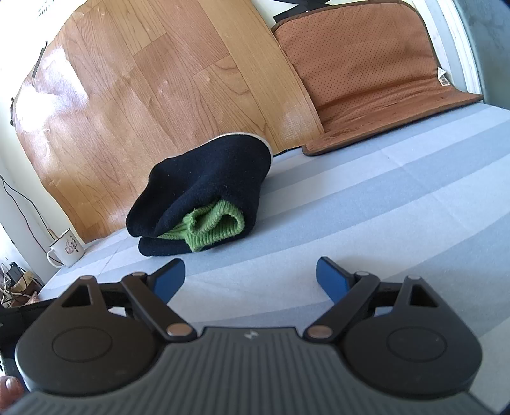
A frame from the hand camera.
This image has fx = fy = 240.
Question: position of the white mug wrt camera, x right, y down, z forward, units m?
Answer: (-0.522, 0.122, 0.545)

